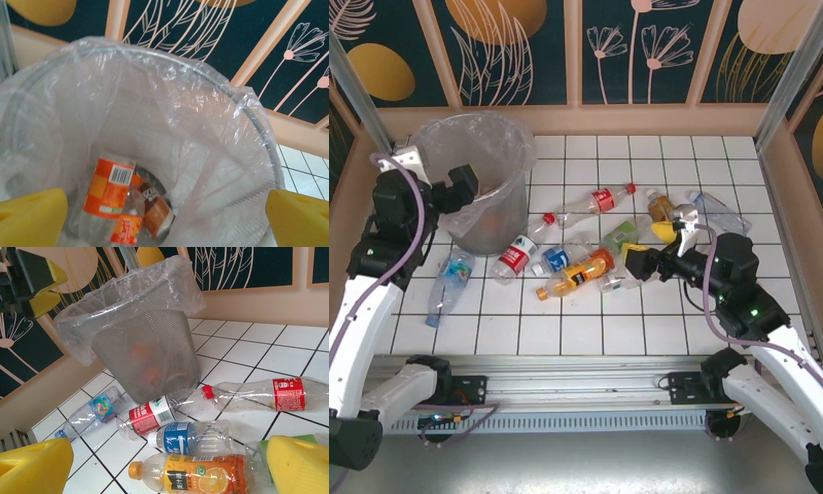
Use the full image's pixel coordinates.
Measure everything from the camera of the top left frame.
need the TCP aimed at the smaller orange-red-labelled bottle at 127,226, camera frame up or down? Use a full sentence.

To aim directly at the smaller orange-red-labelled bottle at 127,226, the end effector must shift, in its own camera frame, down.

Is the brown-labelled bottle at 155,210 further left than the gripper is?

yes

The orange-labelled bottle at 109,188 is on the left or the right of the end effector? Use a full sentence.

The orange-labelled bottle at 109,188 is positioned to the gripper's left.

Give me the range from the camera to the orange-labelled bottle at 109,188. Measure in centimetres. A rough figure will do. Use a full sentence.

The range from the camera to the orange-labelled bottle at 109,188 is 28 centimetres.

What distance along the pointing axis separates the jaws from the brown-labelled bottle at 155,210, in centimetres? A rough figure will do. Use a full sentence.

The forward distance from the fingertips along the approach axis to the brown-labelled bottle at 155,210 is 19 centimetres.

